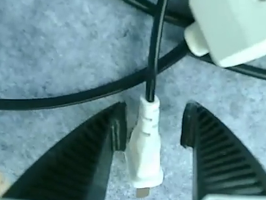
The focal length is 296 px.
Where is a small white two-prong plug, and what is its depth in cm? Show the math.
Pixel: (146, 147)
Endpoints: (128, 143), (161, 141)
Apparent size = √((161 − 128)² + (143 − 141)²) = 33 px
Real size ≈ 1.4 cm
Distance = focal length × real size ÷ apparent size = 296 × 1.4 ÷ 33 = 12.6 cm
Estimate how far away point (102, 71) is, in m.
0.128
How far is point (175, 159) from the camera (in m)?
0.148
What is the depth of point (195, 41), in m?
0.106
